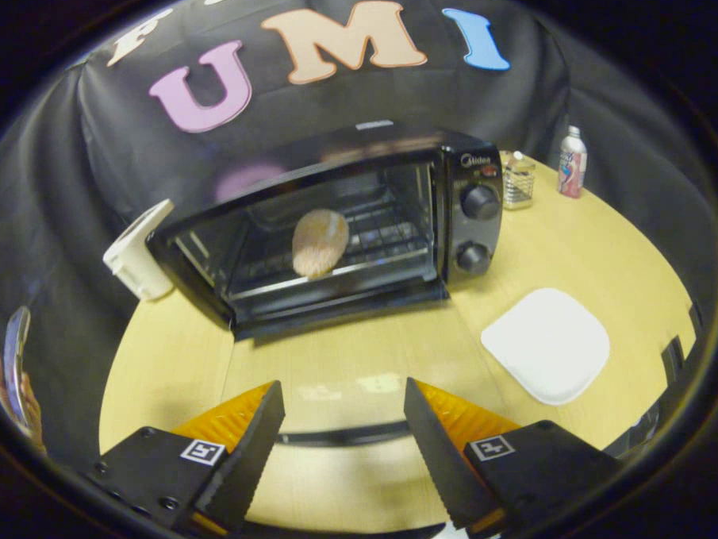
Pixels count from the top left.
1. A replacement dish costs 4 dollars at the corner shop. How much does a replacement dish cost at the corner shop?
4 dollars
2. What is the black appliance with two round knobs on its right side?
It is a toaster oven.
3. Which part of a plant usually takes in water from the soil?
The roots usually take in water from the soil.
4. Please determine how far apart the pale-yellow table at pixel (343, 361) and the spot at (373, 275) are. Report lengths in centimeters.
11.2
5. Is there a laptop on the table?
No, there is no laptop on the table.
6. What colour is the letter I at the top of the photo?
The letter I is blue.
